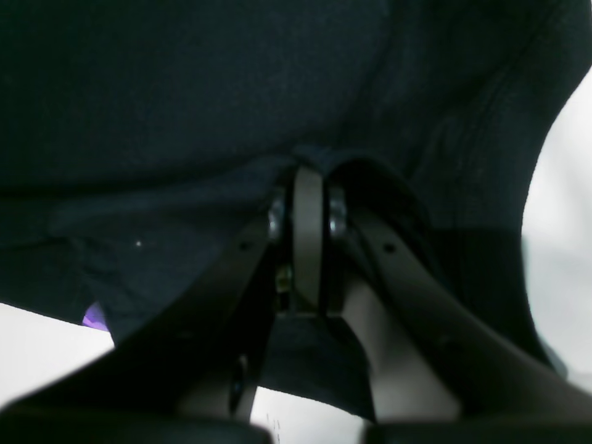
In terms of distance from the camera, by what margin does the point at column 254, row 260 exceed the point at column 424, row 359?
About 1.1 in further away.
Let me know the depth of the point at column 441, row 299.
Roughly 2.6 in.
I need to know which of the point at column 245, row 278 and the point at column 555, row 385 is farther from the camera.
The more distant is the point at column 245, row 278.
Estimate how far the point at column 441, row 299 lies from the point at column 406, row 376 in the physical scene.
Approximately 0.6 in.
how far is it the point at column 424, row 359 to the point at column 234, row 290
Estimated: 1.5 in.
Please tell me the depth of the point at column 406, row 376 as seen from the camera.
2.4 in from the camera.
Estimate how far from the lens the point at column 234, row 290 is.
I'd estimate 2.8 in.
